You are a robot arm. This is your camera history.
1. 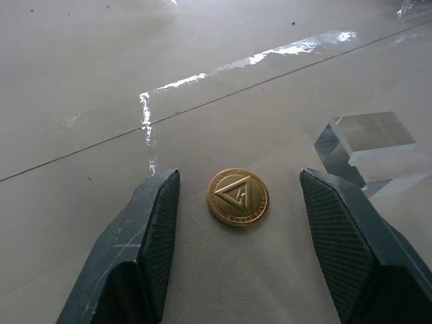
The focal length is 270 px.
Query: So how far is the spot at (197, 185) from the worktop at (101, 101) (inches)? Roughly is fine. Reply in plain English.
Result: The Euclidean distance from the spot at (197, 185) to the worktop at (101, 101) measures 3 inches.
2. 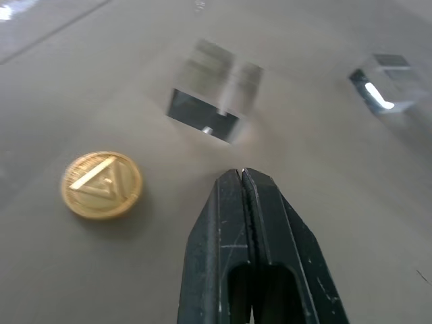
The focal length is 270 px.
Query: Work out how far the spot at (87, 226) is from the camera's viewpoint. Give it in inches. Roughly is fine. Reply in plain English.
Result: From the lens, the spot at (87, 226) is about 4 inches away.
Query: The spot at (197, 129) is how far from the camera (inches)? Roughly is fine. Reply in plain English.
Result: In camera coordinates, the spot at (197, 129) has a depth of 5 inches.
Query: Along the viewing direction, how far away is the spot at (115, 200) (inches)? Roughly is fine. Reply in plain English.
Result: Measured from the camera, the spot at (115, 200) is 4 inches away.
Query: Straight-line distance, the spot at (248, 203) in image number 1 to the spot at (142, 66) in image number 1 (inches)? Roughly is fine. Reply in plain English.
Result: Straight-line distance, the spot at (248, 203) in image number 1 to the spot at (142, 66) in image number 1: 4 inches.
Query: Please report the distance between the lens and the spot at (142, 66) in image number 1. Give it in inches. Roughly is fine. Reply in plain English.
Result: Looking through the camera, the spot at (142, 66) in image number 1 is about 6 inches away.
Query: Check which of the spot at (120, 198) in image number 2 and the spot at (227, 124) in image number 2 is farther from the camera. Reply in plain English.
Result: Comparing how far the spot at (120, 198) in image number 2 and the spot at (227, 124) in image number 2 are from the camera, the farther is the spot at (227, 124) in image number 2.
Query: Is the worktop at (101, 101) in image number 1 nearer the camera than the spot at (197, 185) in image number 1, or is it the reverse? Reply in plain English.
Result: Between the worktop at (101, 101) in image number 1 and the spot at (197, 185) in image number 1, the one closer to the camera is the spot at (197, 185) in image number 1.
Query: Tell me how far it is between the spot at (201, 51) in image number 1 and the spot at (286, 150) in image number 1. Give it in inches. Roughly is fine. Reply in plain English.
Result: As the crow flies, the spot at (201, 51) in image number 1 to the spot at (286, 150) in image number 1 is 3 inches.
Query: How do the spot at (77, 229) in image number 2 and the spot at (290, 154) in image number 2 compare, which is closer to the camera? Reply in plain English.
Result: Measured from the camera, the closer of the spot at (77, 229) in image number 2 and the spot at (290, 154) in image number 2 is the spot at (77, 229) in image number 2.
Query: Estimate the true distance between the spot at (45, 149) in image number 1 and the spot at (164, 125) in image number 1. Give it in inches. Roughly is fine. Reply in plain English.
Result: Going straight from the spot at (45, 149) in image number 1 to the spot at (164, 125) in image number 1 covers 2 inches.
